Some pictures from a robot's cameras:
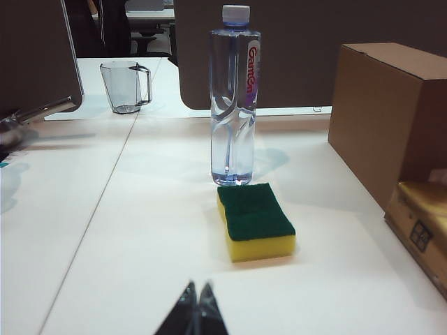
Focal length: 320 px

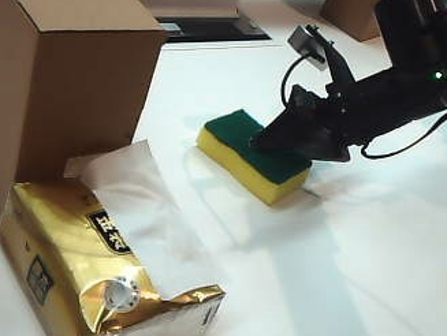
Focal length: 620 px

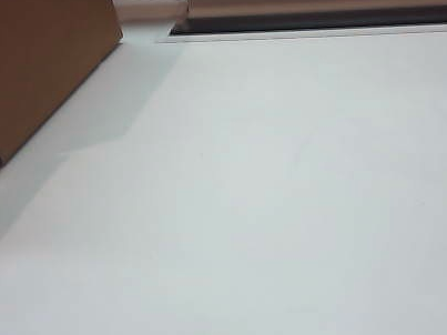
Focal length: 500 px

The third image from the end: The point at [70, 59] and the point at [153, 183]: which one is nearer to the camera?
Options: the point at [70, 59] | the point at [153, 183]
the point at [153, 183]
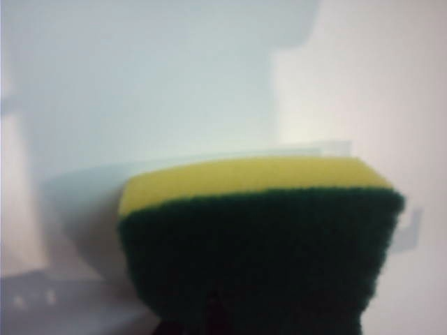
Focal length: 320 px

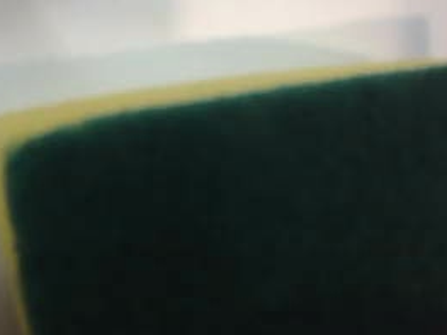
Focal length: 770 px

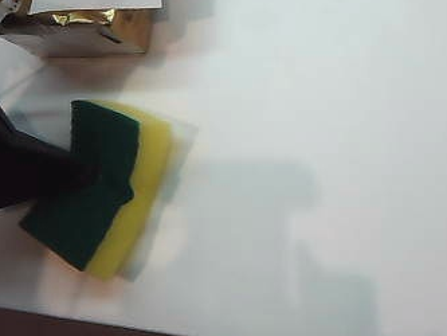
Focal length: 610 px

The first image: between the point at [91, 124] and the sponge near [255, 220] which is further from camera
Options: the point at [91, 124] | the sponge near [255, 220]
the point at [91, 124]
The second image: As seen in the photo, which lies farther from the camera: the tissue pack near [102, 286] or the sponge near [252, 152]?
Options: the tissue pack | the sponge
the sponge
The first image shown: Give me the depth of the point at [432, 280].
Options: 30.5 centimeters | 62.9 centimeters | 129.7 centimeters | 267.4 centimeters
30.5 centimeters
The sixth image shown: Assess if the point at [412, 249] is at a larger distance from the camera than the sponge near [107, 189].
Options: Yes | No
No
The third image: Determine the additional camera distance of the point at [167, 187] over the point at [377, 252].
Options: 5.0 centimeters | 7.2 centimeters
7.2 centimeters
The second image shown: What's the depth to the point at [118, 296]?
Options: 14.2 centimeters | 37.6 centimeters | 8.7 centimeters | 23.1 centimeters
37.6 centimeters
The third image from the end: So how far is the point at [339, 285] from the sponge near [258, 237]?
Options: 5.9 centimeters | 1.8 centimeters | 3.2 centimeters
3.2 centimeters
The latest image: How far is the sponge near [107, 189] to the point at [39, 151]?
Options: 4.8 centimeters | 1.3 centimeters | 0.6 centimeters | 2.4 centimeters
4.8 centimeters
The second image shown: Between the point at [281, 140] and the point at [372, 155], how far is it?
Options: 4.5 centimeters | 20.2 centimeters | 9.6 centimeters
20.2 centimeters
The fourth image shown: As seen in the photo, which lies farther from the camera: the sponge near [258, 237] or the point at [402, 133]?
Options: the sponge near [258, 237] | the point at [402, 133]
the point at [402, 133]
